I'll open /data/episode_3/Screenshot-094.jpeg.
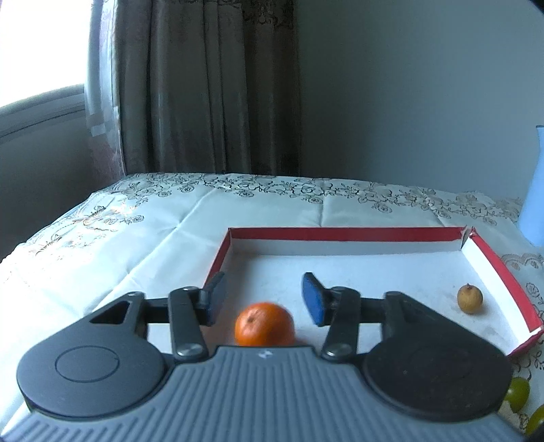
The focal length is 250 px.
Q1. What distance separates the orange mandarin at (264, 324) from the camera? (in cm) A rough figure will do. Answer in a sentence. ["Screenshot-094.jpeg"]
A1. The range from the camera to the orange mandarin at (264, 324) is 15 cm.

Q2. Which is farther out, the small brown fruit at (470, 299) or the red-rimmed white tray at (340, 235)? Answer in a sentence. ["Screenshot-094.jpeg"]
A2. Comparing the red-rimmed white tray at (340, 235) and the small brown fruit at (470, 299), the more distant object is the red-rimmed white tray.

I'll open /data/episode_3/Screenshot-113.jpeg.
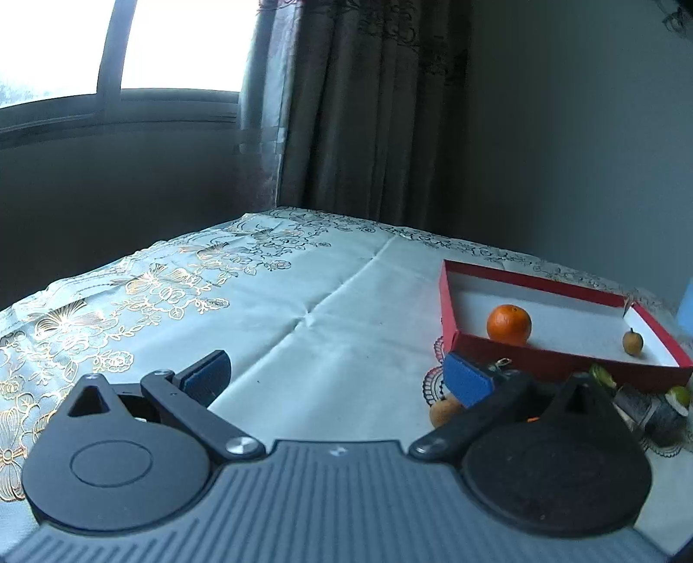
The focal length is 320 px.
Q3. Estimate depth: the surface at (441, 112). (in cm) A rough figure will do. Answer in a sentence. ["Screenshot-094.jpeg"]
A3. Relative to the camera, the surface at (441, 112) sits at a depth of 75 cm.

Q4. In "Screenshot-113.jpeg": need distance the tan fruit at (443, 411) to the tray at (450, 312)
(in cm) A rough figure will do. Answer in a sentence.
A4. The estimated distance from the tray at (450, 312) to the tan fruit at (443, 411) is 11 cm.

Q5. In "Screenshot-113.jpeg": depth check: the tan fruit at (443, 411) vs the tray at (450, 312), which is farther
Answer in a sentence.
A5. Out of the tan fruit at (443, 411) and the tray at (450, 312), the one further from the camera is the tray.

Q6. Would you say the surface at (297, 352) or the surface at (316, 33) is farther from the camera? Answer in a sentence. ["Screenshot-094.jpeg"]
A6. Of the surface at (297, 352) and the surface at (316, 33), the camera is farther from the surface at (316, 33).

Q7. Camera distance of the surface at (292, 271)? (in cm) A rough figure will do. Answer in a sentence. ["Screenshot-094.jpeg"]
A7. Along the camera's viewing axis, the surface at (292, 271) is 26 cm out.

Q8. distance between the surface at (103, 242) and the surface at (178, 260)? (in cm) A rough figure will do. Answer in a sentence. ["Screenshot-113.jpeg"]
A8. The distance from the surface at (103, 242) to the surface at (178, 260) is 46 cm.

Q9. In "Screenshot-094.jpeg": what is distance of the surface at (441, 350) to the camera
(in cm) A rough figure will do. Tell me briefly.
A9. The surface at (441, 350) sits 5 cm from the camera.

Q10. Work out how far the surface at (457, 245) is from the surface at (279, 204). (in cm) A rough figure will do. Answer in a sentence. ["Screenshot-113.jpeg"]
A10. The surface at (279, 204) lies at a distance from the surface at (457, 245) of about 42 cm.

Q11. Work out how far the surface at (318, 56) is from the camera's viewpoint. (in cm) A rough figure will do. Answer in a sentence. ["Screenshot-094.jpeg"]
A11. The distance between the lens and the surface at (318, 56) is 97 cm.

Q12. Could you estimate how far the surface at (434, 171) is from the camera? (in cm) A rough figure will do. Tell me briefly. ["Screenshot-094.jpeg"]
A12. The surface at (434, 171) is at a depth of 87 cm.

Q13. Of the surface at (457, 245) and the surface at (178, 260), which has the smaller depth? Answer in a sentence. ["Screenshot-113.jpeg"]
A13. For the surface at (457, 245) versus the surface at (178, 260), closer to the camera is the surface at (178, 260).

